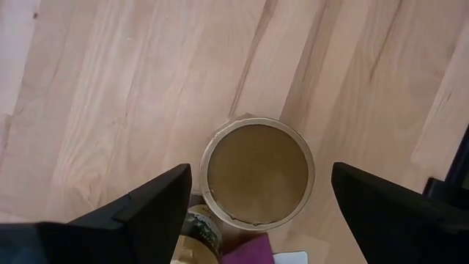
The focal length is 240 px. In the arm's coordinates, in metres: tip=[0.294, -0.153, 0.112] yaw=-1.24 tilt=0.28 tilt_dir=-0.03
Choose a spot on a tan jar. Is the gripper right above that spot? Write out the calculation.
Tan jar: at (257, 171)
Going straight down, the gripper lands at: (254, 170)
Offset right in the image ≈ 0.001 m
Offset up in the image ≈ 0.000 m
Image right, in the arm's axes = (cos(yaw), sin(yaw)) = (cos(-1.24), sin(-1.24)) = (0.325, -0.946)
Image up, in the arm's axes = (-sin(yaw), cos(yaw)) = (0.946, 0.325)
Move = offset right * image right + offset up * image up = 0.001 * (0.325, -0.946) + 0.000 * (0.946, 0.325) = (0.000, -0.001) m
Target = tip + move = (0.294, -0.153) + (0.000, -0.001) = (0.294, -0.154) m
Length of the move = sqrt(0.000^2 + (-0.001)^2) = 0.001 m
Lined up (within 0.02 m)? 0.001 < 0.02, so yes
